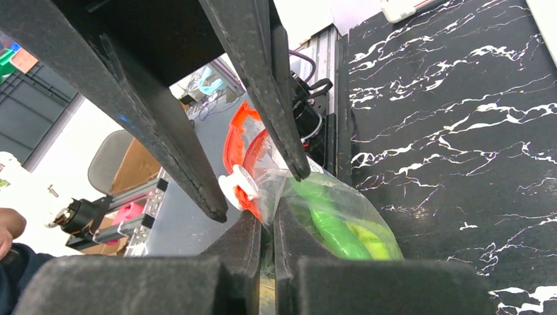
est. distance the surface at [54, 88] to the surface at [102, 219] = 1685 millimetres
the surface at [102, 219] depth value = 937 millimetres
measured depth of the surface at [31, 211] = 850 millimetres
which farther the surface at [355, 39] or the surface at [459, 256] = the surface at [355, 39]
distance from camera to the surface at [55, 18] = 88 millimetres
nearer of the surface at [54, 88] and the surface at [300, 28] = the surface at [300, 28]
